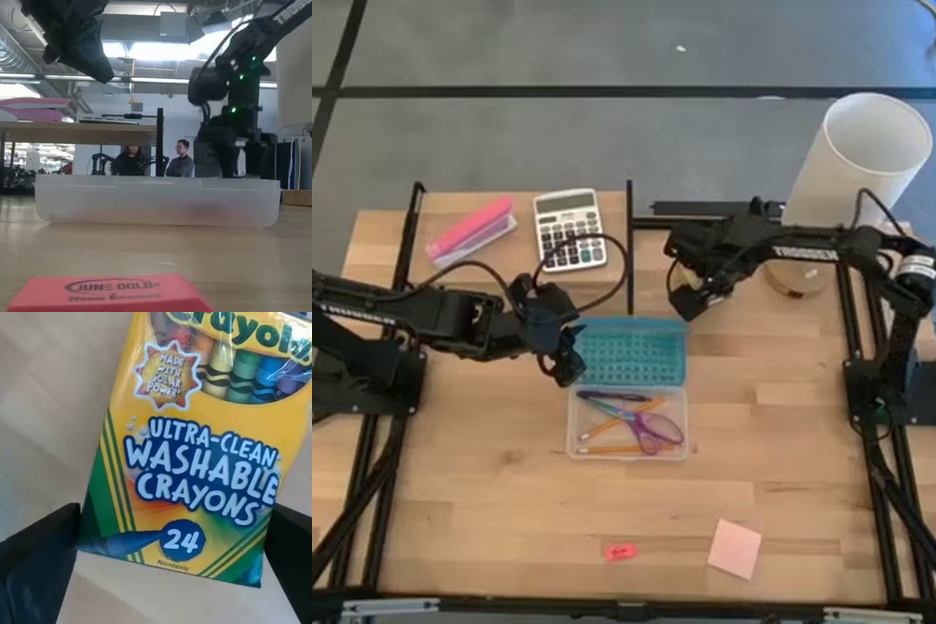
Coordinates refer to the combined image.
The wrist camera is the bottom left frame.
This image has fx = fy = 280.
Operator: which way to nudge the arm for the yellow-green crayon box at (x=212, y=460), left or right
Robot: I'm going with right.
